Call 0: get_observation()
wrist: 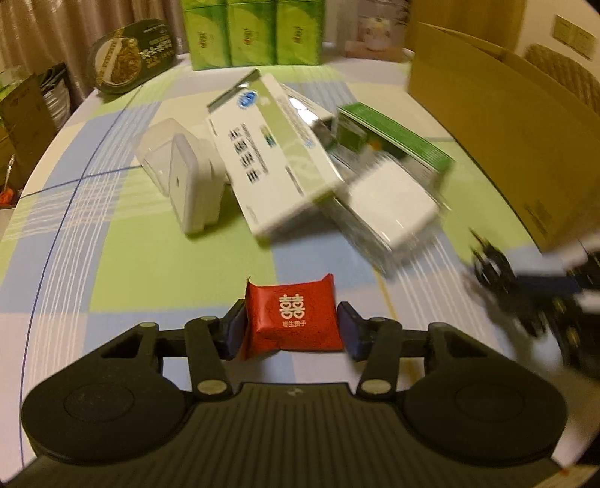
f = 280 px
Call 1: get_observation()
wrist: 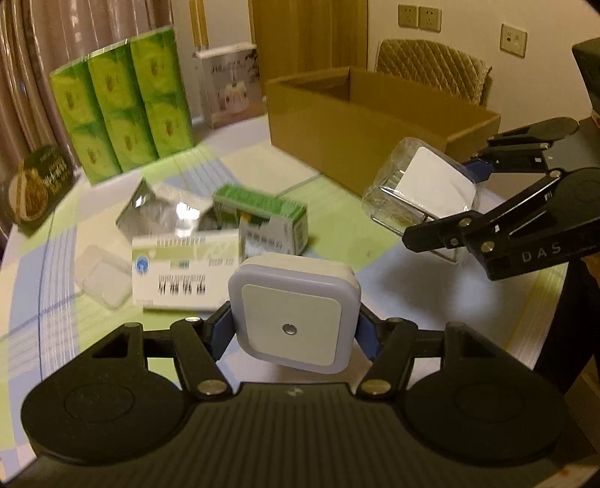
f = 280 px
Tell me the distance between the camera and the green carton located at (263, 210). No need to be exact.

28 cm.

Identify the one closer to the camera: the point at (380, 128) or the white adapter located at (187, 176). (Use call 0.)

The white adapter located at (187, 176).

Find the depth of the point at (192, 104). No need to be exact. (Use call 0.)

35 cm.

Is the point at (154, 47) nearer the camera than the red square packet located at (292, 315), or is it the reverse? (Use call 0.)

The red square packet located at (292, 315).

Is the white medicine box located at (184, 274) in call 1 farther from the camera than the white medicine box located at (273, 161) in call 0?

Yep.

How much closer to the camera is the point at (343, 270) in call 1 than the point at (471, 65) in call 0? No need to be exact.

11 cm.

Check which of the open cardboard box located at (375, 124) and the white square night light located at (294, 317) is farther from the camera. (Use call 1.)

The open cardboard box.

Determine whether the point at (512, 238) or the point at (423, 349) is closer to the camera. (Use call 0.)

The point at (423, 349).

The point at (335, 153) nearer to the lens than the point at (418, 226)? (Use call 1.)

Nope.

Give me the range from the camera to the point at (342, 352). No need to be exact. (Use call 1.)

12 cm.

